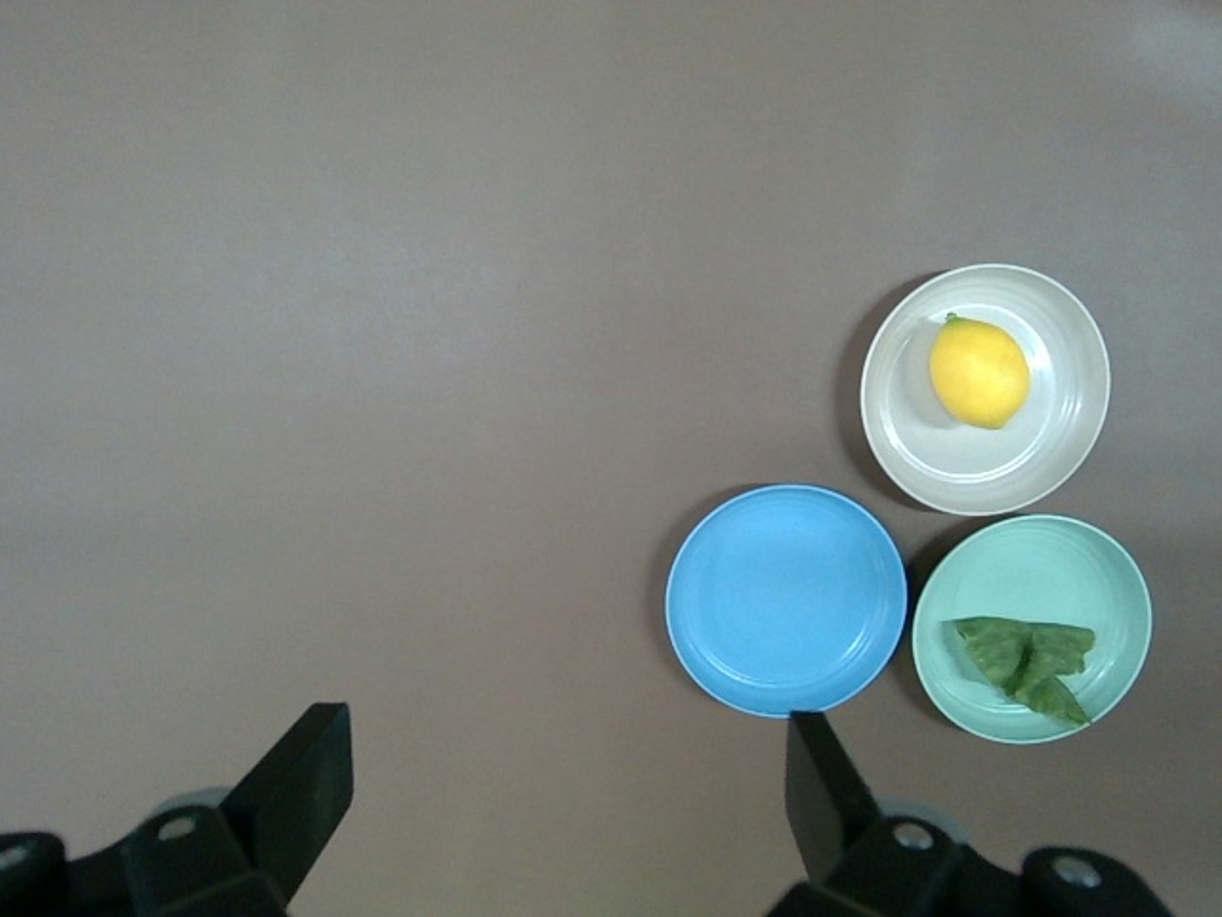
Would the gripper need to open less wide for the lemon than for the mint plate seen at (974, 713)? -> yes
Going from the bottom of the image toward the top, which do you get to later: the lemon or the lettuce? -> the lemon
